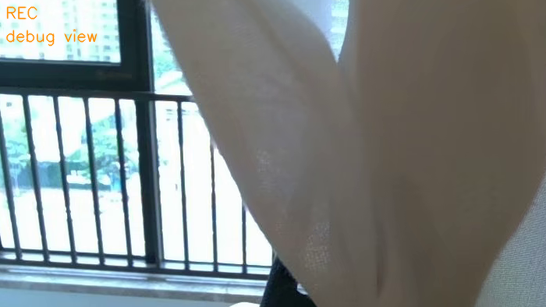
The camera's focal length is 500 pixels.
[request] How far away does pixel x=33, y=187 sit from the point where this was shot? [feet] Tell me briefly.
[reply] About 7.2 ft.
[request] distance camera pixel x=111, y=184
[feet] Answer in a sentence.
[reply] It's roughly 7.1 ft from the lens.
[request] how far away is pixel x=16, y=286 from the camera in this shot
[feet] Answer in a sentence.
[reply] That's 7.2 ft.
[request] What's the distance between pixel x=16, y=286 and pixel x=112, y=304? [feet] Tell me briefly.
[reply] Estimated: 1.4 ft.
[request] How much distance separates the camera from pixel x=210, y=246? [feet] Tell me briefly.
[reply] Around 7.2 ft.
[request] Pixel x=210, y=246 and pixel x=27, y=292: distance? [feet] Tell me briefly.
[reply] Around 2.6 ft.
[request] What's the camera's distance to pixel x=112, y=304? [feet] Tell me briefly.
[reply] Approximately 7.1 ft.
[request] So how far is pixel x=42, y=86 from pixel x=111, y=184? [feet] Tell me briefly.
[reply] Somewhere around 1.5 ft.
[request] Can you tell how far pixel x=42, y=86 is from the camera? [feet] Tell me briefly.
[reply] 6.8 ft, roughly.
